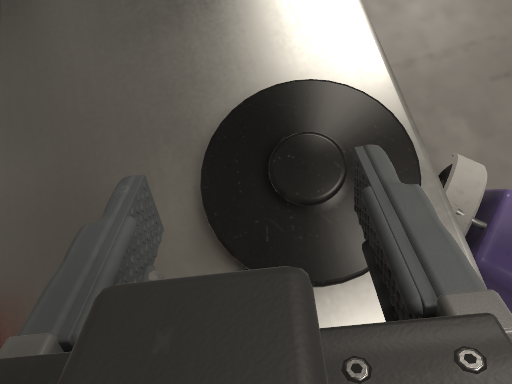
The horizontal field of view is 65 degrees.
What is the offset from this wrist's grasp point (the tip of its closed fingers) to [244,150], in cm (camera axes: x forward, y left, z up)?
(11.6, 0.6, 2.8)

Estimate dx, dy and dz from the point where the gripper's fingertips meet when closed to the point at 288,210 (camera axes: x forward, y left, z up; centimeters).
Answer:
(9.9, -2.2, -1.2)

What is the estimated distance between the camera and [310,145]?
0.840 ft

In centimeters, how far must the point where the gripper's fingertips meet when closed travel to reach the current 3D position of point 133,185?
4.5

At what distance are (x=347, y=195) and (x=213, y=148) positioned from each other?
0.319 feet

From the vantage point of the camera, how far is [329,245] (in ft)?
0.817

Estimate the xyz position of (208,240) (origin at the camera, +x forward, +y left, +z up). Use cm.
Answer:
(28.5, 3.4, -3.5)

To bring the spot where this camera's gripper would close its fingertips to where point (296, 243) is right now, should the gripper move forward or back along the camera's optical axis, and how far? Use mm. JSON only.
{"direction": "forward", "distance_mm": 93}

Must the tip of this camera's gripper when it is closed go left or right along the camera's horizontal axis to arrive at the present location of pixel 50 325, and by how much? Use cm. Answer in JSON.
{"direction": "left", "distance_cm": 4.7}

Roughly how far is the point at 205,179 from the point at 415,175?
5.45 inches

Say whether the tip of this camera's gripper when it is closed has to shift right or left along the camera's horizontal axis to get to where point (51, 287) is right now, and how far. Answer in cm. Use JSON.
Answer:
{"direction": "left", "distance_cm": 5.3}

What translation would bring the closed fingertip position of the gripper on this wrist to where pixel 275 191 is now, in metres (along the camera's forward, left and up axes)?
(0.102, -0.014, 0.000)

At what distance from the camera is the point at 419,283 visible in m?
0.090

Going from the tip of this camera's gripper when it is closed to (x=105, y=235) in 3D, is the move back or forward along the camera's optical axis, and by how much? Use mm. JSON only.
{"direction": "back", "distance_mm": 36}

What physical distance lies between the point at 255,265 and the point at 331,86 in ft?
0.448

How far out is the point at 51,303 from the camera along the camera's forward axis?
0.331 feet

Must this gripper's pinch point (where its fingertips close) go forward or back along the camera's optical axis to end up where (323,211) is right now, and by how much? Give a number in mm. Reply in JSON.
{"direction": "forward", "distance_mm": 96}

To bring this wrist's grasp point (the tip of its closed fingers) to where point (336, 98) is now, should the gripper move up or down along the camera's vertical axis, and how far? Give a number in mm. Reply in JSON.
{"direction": "up", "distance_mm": 65}

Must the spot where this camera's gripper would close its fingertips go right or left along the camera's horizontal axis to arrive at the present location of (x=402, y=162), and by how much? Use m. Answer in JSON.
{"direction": "right", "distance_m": 0.097}

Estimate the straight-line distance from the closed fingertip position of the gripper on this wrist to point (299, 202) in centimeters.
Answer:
9.4
